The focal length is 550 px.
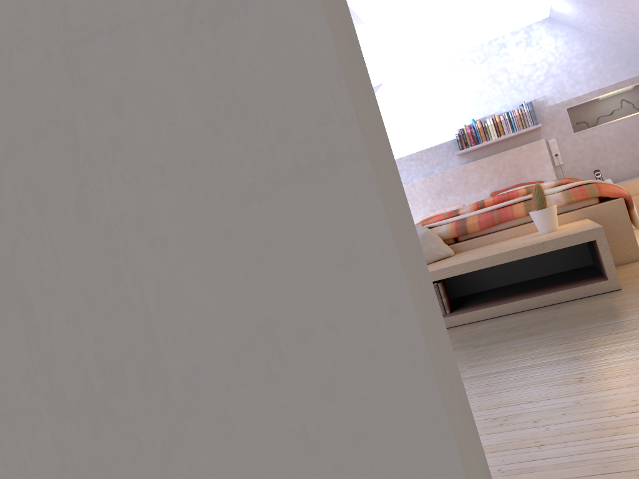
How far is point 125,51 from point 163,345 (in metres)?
0.56

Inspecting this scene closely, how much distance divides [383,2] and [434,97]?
6.23ft

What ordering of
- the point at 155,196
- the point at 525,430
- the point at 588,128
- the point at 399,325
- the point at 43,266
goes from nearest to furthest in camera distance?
the point at 399,325 < the point at 155,196 < the point at 43,266 < the point at 525,430 < the point at 588,128

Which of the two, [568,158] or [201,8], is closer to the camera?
[201,8]

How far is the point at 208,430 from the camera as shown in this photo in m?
1.05

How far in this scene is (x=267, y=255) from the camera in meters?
0.97

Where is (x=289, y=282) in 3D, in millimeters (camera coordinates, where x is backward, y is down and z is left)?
(-962, 74, 52)

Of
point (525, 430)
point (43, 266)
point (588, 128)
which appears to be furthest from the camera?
point (588, 128)

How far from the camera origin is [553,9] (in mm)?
5537

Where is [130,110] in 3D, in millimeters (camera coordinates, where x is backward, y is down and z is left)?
(-1040, -242, 356)

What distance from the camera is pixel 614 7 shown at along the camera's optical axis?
4.72m

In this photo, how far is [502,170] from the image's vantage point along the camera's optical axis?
6039 mm

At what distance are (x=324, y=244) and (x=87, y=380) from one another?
23.5 inches

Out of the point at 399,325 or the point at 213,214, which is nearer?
the point at 399,325

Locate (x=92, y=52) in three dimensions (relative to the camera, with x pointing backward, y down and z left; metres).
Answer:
(-1.06, -0.36, 0.43)

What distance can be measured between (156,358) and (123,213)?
287mm

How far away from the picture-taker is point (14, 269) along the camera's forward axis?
3.86 feet

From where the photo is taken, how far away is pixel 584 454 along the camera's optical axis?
120 cm

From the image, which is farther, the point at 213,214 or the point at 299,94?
the point at 213,214

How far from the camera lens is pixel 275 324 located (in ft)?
3.21

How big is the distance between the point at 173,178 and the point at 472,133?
17.8 ft

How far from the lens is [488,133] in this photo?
596 centimetres

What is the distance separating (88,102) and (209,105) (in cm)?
27
